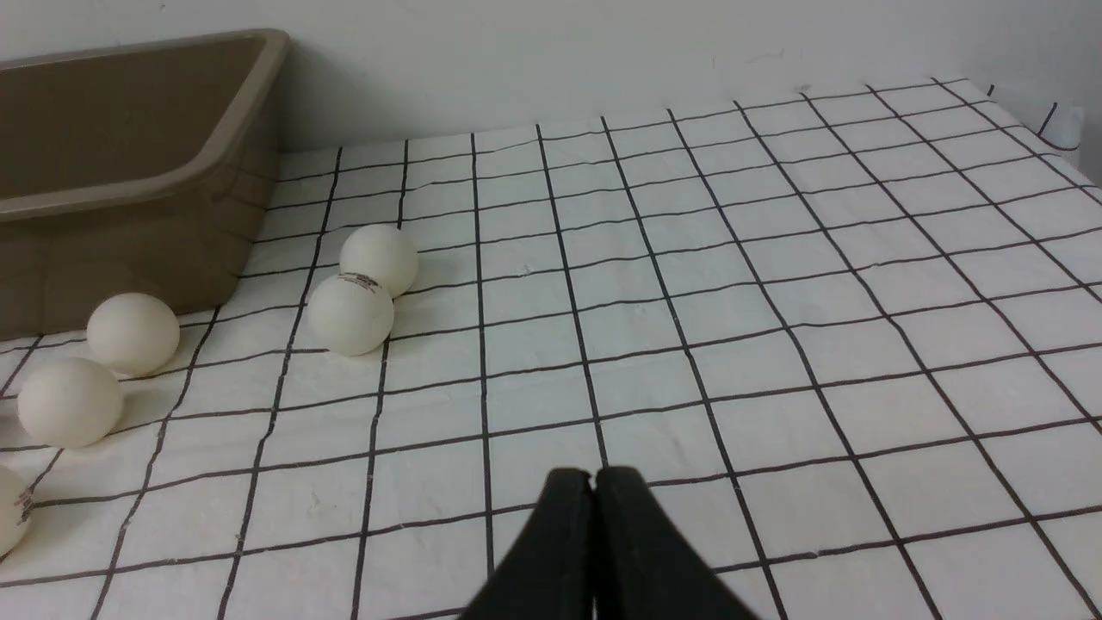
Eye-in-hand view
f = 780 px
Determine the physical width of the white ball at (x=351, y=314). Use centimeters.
3.9 centimetres

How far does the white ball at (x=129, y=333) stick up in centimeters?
3.5 centimetres

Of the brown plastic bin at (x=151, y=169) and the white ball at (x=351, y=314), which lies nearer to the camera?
the white ball

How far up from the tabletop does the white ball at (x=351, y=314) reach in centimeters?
3.8 centimetres

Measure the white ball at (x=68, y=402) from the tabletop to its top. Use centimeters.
3.6 centimetres

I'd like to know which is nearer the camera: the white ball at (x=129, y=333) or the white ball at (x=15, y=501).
the white ball at (x=15, y=501)

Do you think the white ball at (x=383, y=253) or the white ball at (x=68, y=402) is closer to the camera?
the white ball at (x=68, y=402)

